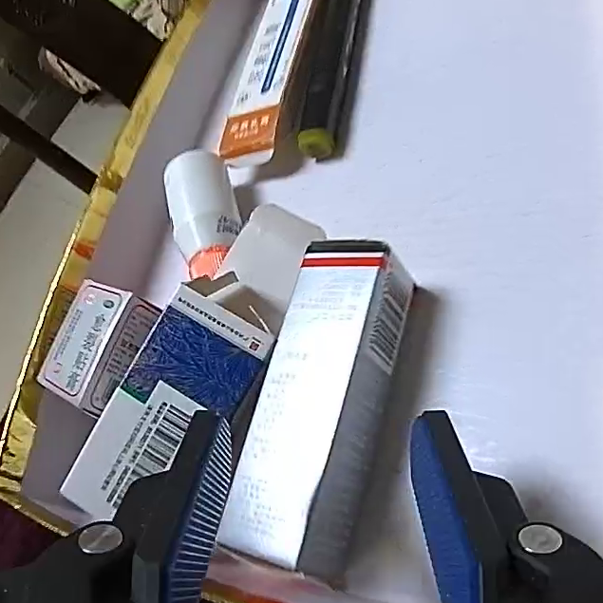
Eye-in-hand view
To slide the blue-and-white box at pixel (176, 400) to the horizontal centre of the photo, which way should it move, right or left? right
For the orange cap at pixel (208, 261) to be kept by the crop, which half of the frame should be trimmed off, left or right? right
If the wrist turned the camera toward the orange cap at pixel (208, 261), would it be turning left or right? left
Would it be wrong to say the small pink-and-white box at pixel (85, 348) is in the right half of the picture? yes
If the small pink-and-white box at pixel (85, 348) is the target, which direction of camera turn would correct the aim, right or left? left
